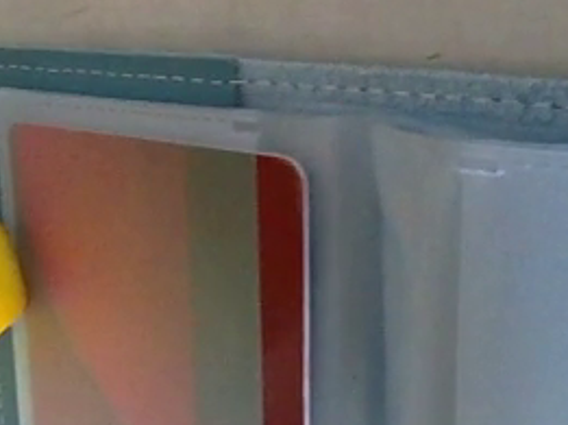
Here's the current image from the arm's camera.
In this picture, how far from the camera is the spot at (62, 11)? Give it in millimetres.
119 mm

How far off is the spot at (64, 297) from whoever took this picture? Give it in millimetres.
133 mm

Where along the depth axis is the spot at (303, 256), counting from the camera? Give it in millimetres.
101 mm

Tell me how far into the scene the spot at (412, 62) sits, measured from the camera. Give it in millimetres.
92 mm

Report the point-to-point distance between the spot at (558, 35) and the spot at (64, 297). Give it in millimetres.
85 mm

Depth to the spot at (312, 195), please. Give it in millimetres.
98 mm

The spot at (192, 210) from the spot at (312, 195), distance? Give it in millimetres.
19 mm

